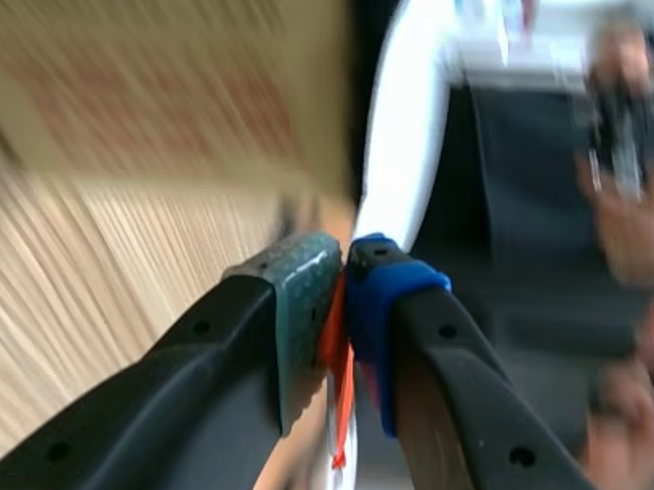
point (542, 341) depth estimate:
78.9 centimetres
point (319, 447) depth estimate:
61.7 centimetres
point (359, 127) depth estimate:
14.4 centimetres
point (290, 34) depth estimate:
13.0 centimetres
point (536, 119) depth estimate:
87.0 centimetres
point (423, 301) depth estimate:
8.8 centimetres
